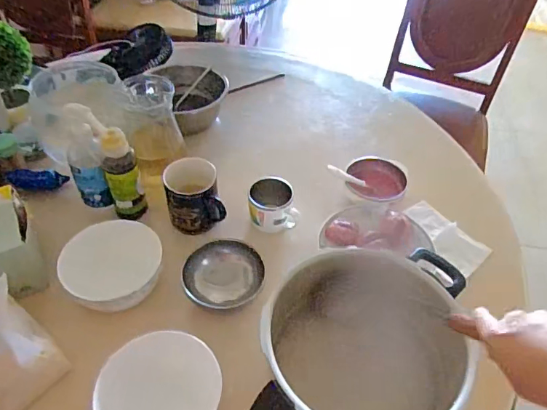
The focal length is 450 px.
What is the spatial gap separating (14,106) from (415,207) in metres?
0.798

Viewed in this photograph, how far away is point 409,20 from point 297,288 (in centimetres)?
125.0

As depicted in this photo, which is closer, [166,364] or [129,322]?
[166,364]

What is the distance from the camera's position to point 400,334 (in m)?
0.576

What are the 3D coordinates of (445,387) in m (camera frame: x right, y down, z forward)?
(0.211, 0.224, 0.549)

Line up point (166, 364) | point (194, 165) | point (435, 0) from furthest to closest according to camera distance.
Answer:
1. point (435, 0)
2. point (194, 165)
3. point (166, 364)

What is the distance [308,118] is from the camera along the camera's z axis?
103.8 centimetres

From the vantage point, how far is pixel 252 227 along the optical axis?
808mm

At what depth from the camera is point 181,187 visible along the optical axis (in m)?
0.738

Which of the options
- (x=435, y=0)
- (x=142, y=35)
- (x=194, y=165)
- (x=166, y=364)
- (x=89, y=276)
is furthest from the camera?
(x=435, y=0)

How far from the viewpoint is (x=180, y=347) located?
54.7cm

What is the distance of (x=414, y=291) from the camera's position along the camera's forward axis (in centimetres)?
56.4

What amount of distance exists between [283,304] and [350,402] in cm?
15.4

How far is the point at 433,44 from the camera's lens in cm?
153.8

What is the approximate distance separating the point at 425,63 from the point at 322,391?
131.6cm

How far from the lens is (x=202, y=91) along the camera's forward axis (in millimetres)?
1014

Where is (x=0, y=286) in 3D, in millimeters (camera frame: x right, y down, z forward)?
(-340, 102, 556)

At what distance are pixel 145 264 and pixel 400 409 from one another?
0.403m

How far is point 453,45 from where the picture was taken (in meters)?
1.514

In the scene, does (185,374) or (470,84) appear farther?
(470,84)

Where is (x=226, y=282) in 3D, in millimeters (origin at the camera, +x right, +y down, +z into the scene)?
(-70, 115, 664)

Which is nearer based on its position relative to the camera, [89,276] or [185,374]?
[185,374]

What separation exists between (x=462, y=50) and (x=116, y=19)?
147.3 cm
